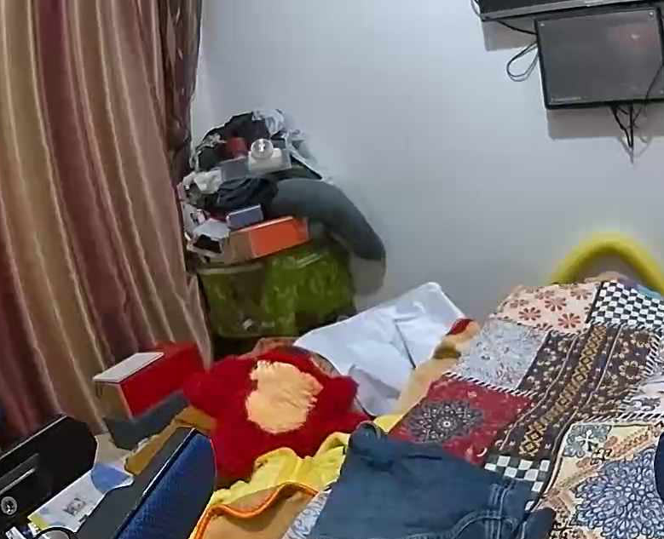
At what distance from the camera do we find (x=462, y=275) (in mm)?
1909

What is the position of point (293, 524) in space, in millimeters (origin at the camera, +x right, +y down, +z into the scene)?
(-53, 285, 540)

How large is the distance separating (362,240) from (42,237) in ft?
3.934

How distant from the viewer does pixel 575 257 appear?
1.593m

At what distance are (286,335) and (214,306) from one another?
0.353m

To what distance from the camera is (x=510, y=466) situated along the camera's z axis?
23.03 inches

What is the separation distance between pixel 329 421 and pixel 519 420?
12.59 inches

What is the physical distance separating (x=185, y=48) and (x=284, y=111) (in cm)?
59.1

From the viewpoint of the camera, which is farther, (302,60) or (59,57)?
(302,60)

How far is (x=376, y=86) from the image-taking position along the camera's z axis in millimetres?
1898

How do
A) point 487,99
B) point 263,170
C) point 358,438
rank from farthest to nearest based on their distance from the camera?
point 263,170 → point 487,99 → point 358,438

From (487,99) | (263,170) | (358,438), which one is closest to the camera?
(358,438)

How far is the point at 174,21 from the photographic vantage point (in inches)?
83.22

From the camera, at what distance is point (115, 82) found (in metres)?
1.859

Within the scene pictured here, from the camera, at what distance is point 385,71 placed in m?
1.853

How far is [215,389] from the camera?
854 mm

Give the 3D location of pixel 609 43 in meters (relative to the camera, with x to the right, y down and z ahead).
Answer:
(0.794, -0.686, 1.292)

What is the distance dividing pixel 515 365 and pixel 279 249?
1133 mm

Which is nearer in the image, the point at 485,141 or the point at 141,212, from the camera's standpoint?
the point at 485,141

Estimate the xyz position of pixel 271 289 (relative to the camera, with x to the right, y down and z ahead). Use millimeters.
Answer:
(-211, 67, 1812)

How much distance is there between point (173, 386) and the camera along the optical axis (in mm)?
1315

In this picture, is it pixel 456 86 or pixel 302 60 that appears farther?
pixel 302 60

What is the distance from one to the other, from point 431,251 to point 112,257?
1.208 metres
